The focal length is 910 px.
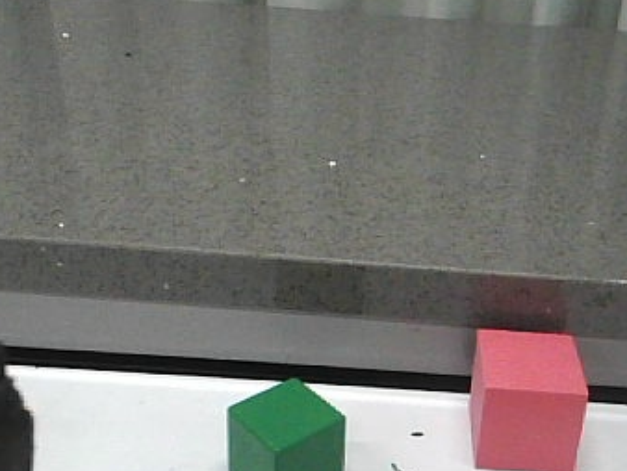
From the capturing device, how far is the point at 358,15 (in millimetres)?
1100

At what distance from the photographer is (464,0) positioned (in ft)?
3.651

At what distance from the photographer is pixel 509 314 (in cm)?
57.3

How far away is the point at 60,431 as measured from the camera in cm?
56.9

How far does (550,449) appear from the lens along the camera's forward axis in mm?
529

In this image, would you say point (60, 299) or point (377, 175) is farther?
point (377, 175)

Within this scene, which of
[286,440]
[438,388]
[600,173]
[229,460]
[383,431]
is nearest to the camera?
[286,440]

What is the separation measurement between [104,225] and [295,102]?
0.273m

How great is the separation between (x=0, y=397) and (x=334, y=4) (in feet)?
3.589

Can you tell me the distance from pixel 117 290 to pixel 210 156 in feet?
0.501

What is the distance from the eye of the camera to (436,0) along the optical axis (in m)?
1.101

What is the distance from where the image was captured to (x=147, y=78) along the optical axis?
2.839 ft

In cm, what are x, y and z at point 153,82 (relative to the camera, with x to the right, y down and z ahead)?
(-14.8, -14.2, 85.6)

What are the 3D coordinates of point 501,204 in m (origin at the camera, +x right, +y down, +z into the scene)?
(0.135, -0.022, 0.644)

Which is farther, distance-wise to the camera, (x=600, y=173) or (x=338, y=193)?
(x=600, y=173)

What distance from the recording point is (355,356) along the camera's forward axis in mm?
605

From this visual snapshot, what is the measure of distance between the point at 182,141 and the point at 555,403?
368 mm

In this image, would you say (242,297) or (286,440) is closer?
(286,440)

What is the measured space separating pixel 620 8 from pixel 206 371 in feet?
2.451

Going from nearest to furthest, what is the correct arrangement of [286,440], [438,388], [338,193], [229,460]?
[286,440], [229,460], [438,388], [338,193]

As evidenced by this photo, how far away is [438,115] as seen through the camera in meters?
0.799

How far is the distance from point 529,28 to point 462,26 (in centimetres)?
8.1

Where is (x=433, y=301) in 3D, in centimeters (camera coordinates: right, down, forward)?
(7.6, 4.2, 57.5)
